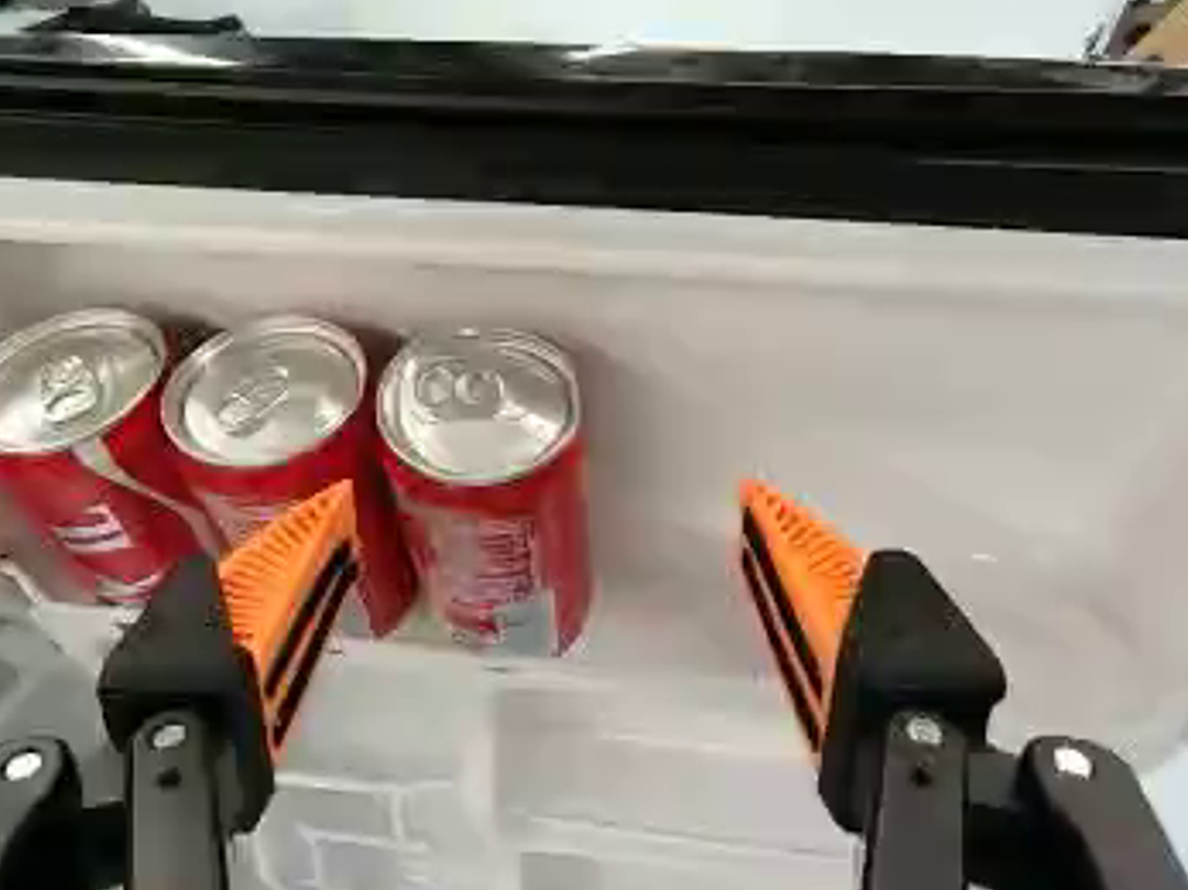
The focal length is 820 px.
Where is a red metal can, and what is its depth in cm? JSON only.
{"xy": [481, 405], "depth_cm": 20.8}
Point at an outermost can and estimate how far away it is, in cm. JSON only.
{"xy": [63, 422], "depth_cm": 21.0}
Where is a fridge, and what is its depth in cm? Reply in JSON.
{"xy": [1097, 337], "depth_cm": 20.4}
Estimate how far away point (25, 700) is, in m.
0.52
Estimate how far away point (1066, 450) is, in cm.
23.1
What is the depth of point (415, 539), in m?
0.22
